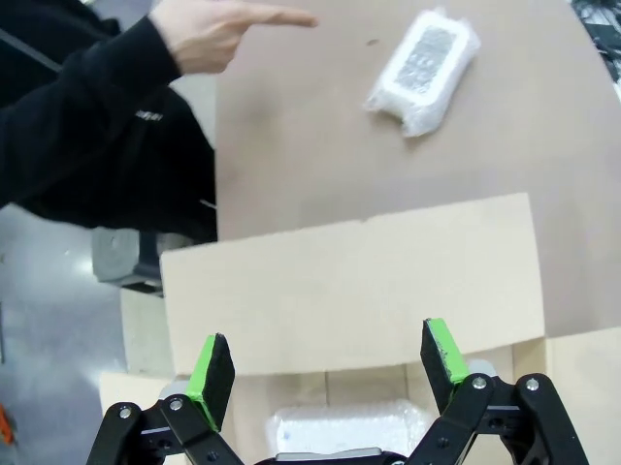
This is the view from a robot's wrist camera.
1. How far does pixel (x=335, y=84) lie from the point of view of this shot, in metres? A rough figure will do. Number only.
0.44
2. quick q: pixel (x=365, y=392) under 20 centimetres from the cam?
No
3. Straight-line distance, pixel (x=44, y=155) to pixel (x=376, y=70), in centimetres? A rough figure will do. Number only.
42
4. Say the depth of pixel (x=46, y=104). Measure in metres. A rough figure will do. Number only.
0.26
